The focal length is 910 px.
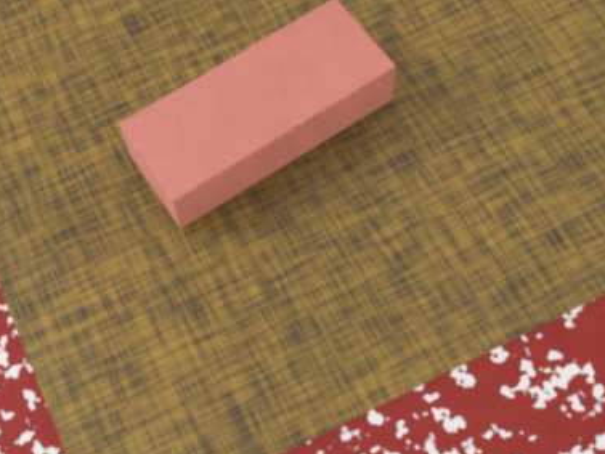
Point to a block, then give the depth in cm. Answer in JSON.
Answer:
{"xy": [259, 111], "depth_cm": 30.8}

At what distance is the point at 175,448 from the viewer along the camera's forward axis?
0.283 meters

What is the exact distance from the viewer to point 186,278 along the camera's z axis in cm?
30.7

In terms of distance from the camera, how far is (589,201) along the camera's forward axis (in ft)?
1.046

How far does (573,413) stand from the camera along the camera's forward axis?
0.950ft

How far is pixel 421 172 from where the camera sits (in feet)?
1.061

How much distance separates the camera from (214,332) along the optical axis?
299mm

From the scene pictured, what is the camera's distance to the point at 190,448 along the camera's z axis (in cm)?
28.3

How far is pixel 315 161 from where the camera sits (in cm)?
32.5
